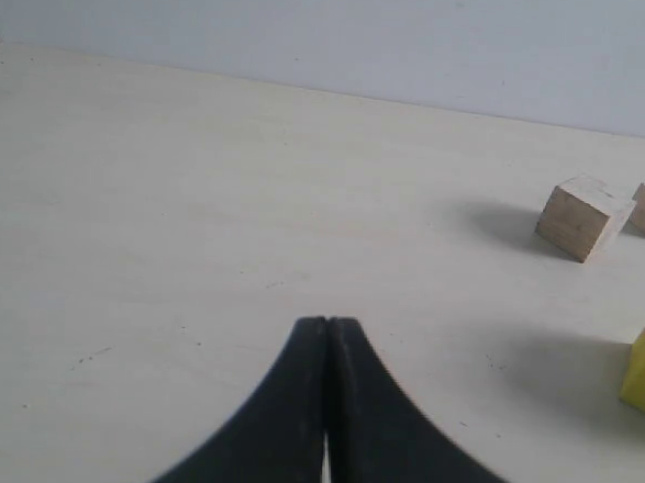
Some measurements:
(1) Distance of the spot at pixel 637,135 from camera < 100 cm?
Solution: yes
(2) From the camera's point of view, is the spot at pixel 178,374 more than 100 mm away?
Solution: yes
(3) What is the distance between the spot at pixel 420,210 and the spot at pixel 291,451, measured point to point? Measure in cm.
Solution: roughly 42.7 cm
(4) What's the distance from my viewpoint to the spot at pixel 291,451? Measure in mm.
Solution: roughly 70 mm
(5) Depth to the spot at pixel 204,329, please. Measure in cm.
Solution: roughly 34.4 cm
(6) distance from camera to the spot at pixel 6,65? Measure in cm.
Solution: roughly 58.5 cm
